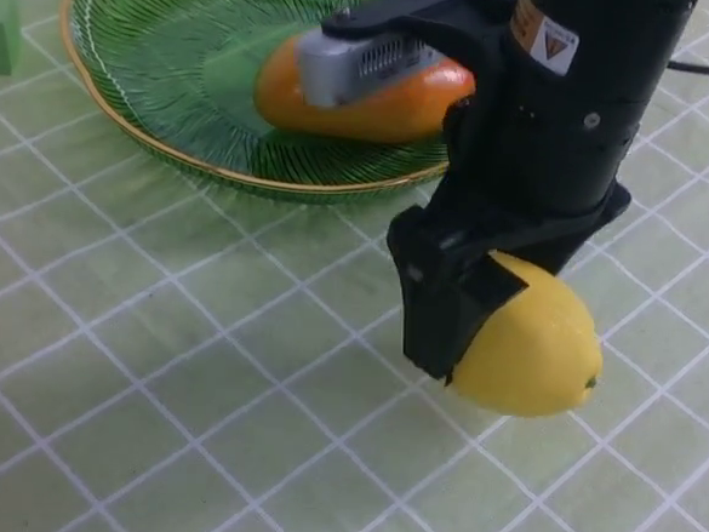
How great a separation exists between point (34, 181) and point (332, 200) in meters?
0.153

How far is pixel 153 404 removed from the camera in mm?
495

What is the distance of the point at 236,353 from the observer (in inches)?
20.56

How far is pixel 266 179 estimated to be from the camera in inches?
22.77

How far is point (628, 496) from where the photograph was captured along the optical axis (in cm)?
50.4

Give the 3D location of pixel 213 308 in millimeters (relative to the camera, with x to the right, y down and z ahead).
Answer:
(-69, 21, 540)

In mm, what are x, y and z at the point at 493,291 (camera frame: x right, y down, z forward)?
(52, 9, 407)

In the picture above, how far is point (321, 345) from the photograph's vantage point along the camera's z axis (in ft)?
1.753

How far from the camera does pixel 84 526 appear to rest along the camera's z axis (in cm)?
44.8

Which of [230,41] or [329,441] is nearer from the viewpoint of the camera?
[329,441]

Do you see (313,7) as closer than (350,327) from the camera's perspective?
No

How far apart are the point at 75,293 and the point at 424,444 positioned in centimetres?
18.1

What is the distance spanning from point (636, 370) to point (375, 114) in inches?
7.42

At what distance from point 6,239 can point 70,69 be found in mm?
135

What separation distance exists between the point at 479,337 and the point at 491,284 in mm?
25

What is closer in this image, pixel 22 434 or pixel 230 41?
pixel 22 434

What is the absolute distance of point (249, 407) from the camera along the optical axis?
503 mm

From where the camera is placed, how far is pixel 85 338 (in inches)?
20.22

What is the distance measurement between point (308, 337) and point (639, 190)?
0.744 feet

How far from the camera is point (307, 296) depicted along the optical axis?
1.822 ft

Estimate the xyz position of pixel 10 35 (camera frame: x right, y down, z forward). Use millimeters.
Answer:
(-187, -125, 615)
